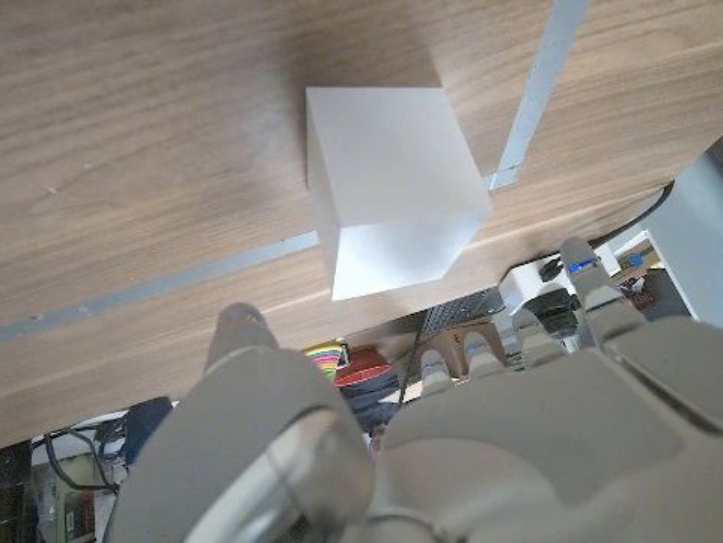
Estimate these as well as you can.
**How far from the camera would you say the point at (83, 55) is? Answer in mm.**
124 mm.

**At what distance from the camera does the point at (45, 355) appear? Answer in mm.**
305 mm.

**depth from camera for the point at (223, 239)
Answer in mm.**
226 mm.

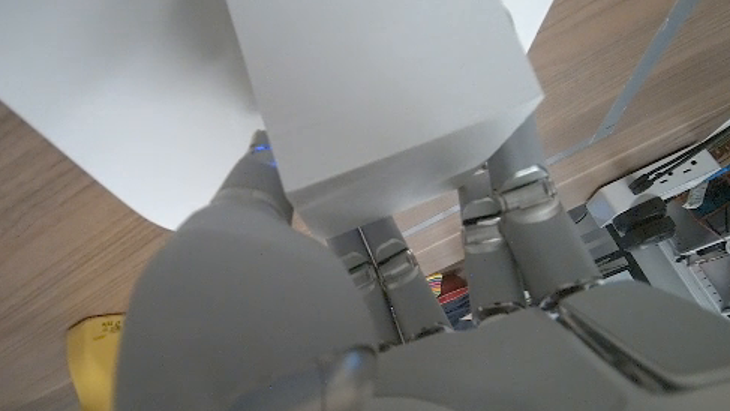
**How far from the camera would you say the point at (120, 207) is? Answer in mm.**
184 mm.

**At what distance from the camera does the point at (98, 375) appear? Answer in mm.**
255 mm.

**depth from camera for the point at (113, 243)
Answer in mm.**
206 mm.

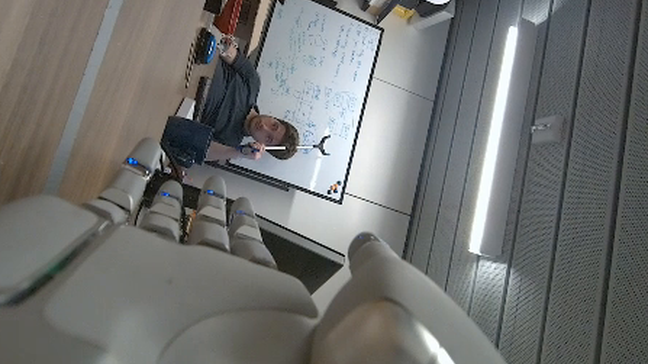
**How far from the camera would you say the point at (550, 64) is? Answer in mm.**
1893 mm.

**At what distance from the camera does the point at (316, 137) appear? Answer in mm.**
2143 mm.

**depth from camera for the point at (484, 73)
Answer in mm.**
2335 mm.

